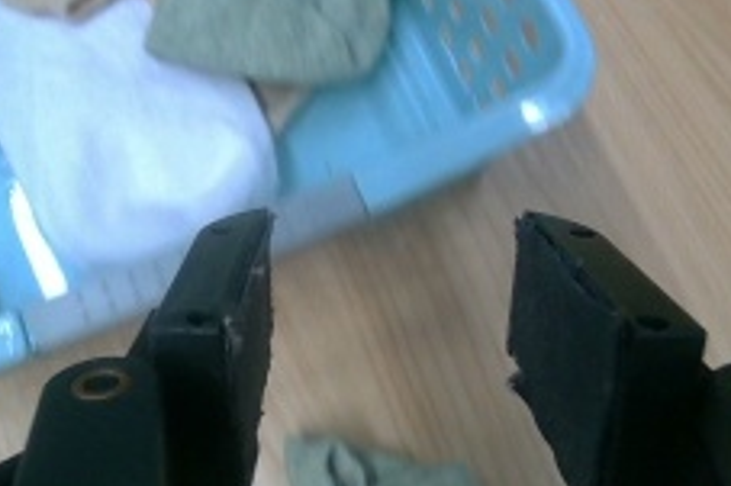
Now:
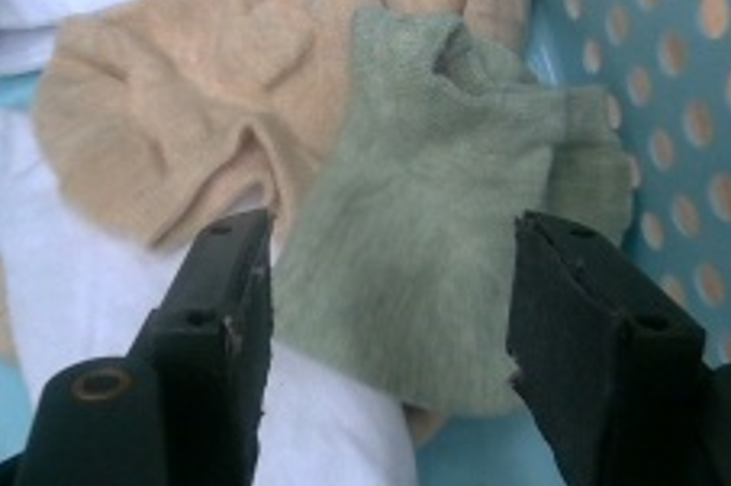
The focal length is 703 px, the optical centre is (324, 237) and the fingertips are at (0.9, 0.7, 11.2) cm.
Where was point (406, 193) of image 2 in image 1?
out of view
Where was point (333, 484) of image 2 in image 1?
[213, 151]
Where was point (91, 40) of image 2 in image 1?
out of view
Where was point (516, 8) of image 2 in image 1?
out of view
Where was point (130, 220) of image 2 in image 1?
out of view
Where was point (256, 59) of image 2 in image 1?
out of view
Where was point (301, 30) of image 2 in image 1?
out of view
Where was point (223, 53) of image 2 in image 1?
out of view
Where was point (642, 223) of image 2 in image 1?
out of view
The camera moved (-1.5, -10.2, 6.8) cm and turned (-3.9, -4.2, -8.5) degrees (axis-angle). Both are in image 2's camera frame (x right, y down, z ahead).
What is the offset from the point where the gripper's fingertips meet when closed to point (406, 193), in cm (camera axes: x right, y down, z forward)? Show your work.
Match in image 1: out of view, so can't triangulate
Estimated depth ≈ 15.3 cm
Right of the camera = (x - centre x) · depth / focal length = (406 - 324) · 15.3 / 703 = 1.8 cm
Down from the camera = (y - centre y) · depth / focal length = (193 - 237) · 15.3 / 703 = -1.0 cm
Offset = (right, down, depth) - fingertips = (1.8, -1.0, 15.3) - (0.9, 0.7, 11.2) = (0.9, -1.7, 4.1) cm
Between the fingers? no
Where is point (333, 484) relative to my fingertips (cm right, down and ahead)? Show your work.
Match in image 1: (213, 151)
Lens distortion: small
Without the rotation = (213, 151) rotated by (3.9, 4.2, 8.5) degrees = (282, 91)
Shift in y = 91 - 484 = -393 px
Pixels from centre = 91 - 237 = -146 px
Depth = (focal length · move down - pixels from centre · move ahead) / shift = (703 · (-10.2) - (-146) · 6.8) / (-393) = (-7170.6 - (-992.8)) / (-393) = -6177.8 / (-393) = 15.7 cm
Right of the camera = (x - centre x) · depth / focal length = (333 - 324) · 15.7 / 703 = 0.2 cm
Down from the camera = (y - centre y) · depth / focal length = (484 - 237) · 15.7 / 703 = 5.5 cm
Offset = (right, down, depth) - fingertips = (0.2, 5.5, 15.7) - (0.9, 0.7, 11.2) = (-0.7, 4.8, 4.5) cm
Between the fingers? no
